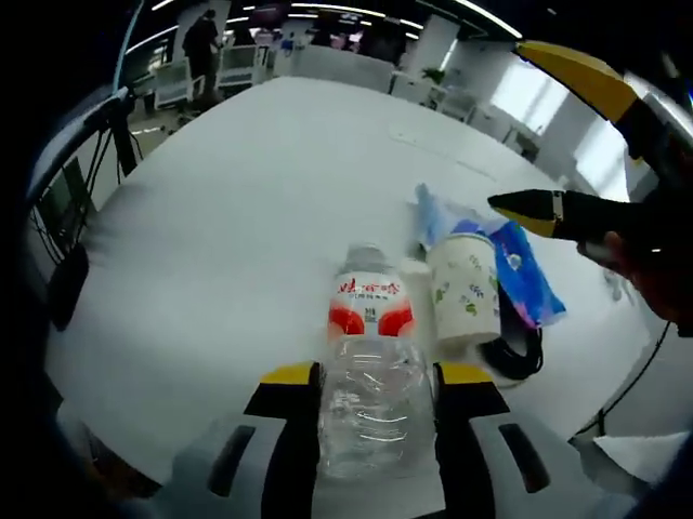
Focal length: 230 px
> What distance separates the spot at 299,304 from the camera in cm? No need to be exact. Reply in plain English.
From where the picture was taken, the spot at 299,304 is about 18 centimeters away.
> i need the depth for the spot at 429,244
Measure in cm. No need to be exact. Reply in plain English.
The spot at 429,244 lies at roughly 24 centimeters from the camera.
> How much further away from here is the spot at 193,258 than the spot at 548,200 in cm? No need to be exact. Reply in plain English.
The spot at 193,258 is farther from the camera than the spot at 548,200 by 6 centimeters.
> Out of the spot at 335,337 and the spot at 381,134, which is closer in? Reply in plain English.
Of the spot at 381,134 and the spot at 335,337, the one nearer the lens is the spot at 335,337.
